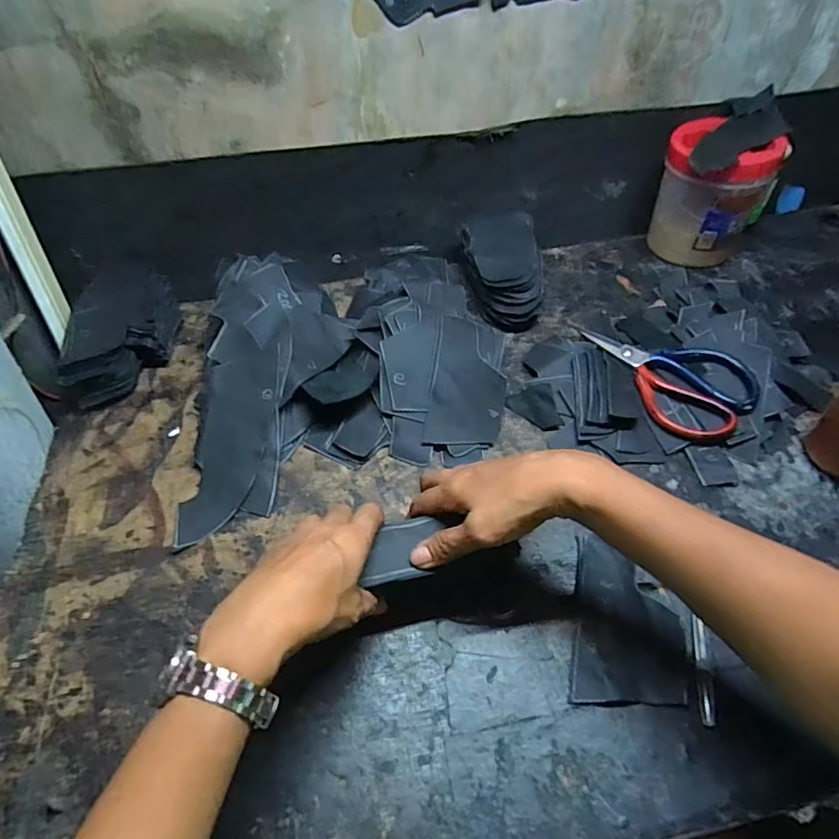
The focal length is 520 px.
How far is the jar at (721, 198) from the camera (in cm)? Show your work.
Opposite edges: (727, 118), (682, 266)
True size ≈ 19.1 cm
Size in pixels = √((727 − 682)² + (266 − 118)²) = 155 px
Depth = focal length × true size / size in pixels = 520 × 19.1 / 155 = 64.1 cm
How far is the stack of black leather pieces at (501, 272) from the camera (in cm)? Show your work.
Opposite edges: (491, 214), (518, 332)
True size ≈ 14.9 cm
Size in pixels = √((518 − 491)² + (332 − 214)²) = 121 px
Depth = focal length × true size / size in pixels = 520 × 14.9 / 121 = 64.0 cm
